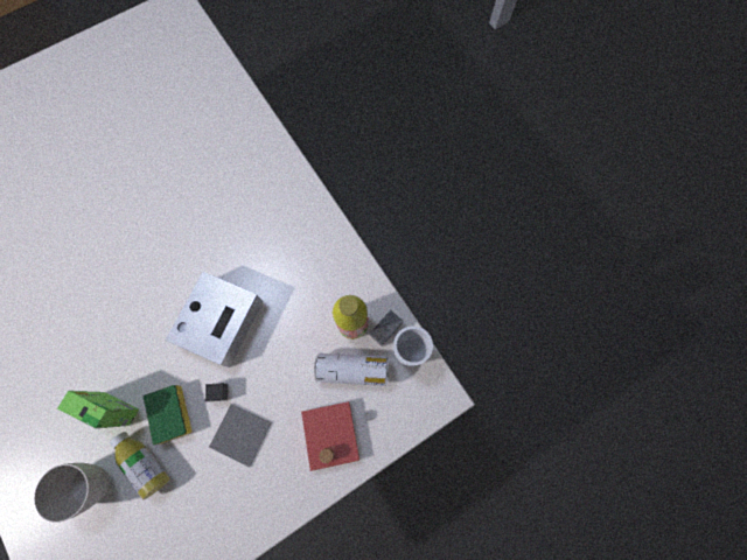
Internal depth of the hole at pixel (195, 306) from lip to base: 0.042 meters
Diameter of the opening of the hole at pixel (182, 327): 0.019 meters
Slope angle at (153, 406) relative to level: 0 degrees
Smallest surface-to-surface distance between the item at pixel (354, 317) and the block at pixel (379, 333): 0.009 meters
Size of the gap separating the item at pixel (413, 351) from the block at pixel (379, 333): 0.016 meters
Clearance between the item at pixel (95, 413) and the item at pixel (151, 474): 0.010 meters
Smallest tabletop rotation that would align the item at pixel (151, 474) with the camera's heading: 44 degrees
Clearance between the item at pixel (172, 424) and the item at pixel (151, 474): 0.016 meters
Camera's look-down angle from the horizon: 74 degrees
